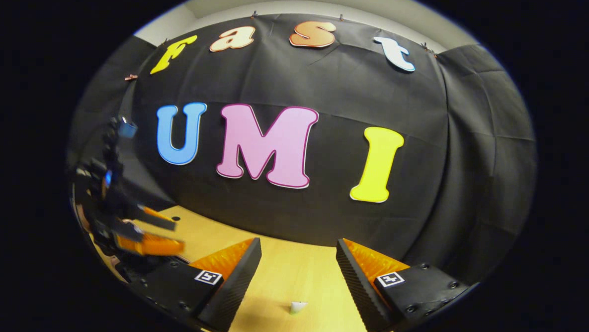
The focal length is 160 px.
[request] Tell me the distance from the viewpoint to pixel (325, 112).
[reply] About 0.498m
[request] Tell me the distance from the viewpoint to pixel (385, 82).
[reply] About 0.453m
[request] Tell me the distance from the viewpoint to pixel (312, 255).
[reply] About 0.558m
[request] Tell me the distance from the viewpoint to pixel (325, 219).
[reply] About 0.575m
